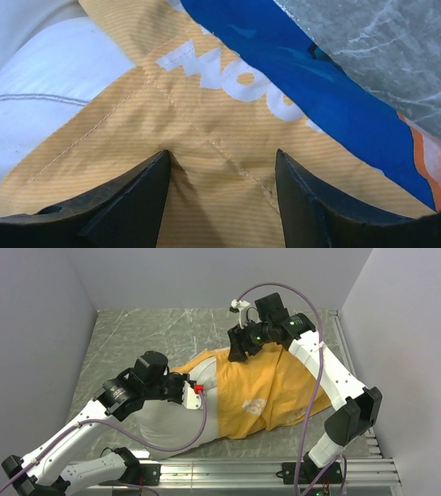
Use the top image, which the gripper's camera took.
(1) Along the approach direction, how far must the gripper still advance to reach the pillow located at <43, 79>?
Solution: 0.032 m
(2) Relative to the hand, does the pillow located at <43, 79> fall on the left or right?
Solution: Left
